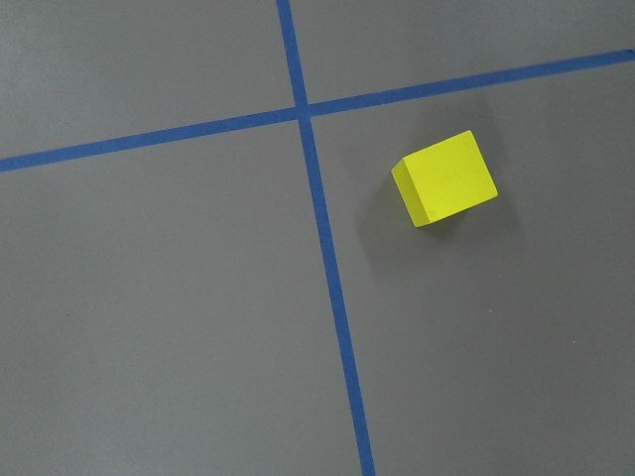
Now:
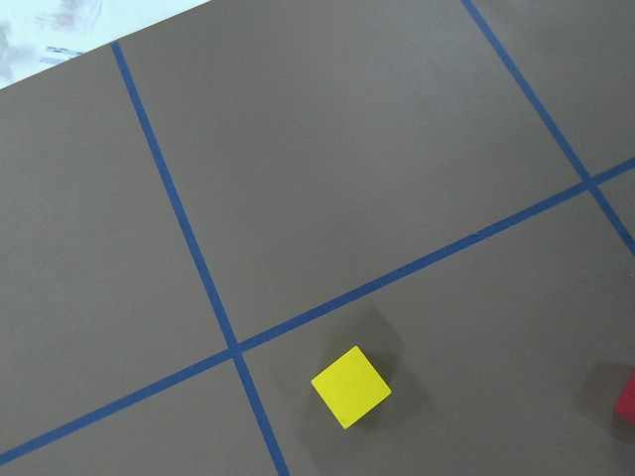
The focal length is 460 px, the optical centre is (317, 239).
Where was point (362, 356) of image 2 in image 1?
[474, 144]
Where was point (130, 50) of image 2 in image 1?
out of view
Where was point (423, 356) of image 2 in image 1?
[525, 176]
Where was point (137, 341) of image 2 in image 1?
[183, 68]
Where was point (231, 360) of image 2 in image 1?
[296, 121]
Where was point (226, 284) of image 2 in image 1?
[309, 26]
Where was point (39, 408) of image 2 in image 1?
[48, 117]
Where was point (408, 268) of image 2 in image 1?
[538, 68]
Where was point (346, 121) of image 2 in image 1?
out of view
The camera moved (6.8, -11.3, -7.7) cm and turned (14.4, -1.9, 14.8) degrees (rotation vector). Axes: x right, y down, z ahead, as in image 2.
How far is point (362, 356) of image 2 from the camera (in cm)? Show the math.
Match in image 1: (474, 144)
Lens distortion: small
With the camera's turn undone = (474, 144) rotated by (-14.4, 1.9, -14.8) degrees = (472, 221)
Parallax in y = 221 - 356 = -135 px
Pixels from centre = 221 - 239 = -18 px
Depth = (focal length * move down - pixels from centre * move ahead) / parallax = (460 * (-11.3) - (-18) * (-7.7)) / (-135) = (-5198 - 138.6) / (-135) = -5336.6 / (-135) = 39.5 cm
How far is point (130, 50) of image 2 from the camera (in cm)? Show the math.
Match in image 1: out of view, so can't triangulate
Depth: about 55.1 cm
